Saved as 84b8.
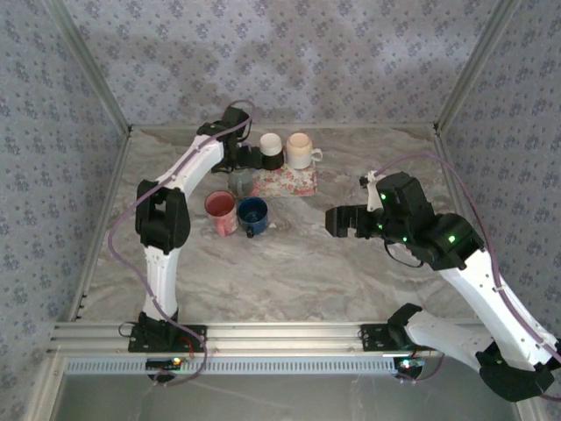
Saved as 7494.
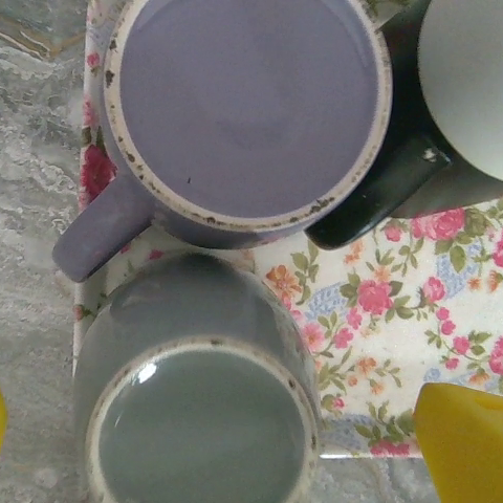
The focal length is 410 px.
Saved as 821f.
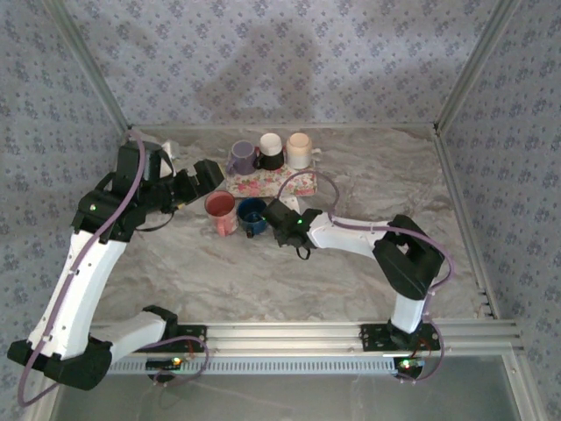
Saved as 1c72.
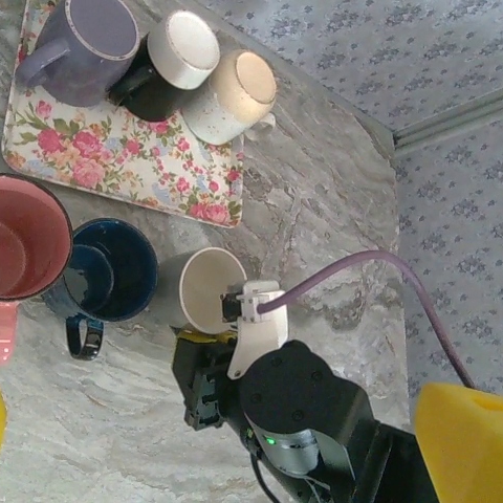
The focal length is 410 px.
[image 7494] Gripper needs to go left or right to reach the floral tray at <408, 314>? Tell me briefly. Right, no doubt.
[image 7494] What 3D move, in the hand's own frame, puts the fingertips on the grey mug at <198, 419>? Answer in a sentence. Shift 0.1 inches left, 0.1 inches down and 0.1 inches back.
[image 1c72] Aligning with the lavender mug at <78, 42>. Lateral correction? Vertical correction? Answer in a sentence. Jog 4.6 inches left and 3.3 inches up.
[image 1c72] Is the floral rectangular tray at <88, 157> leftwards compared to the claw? Yes
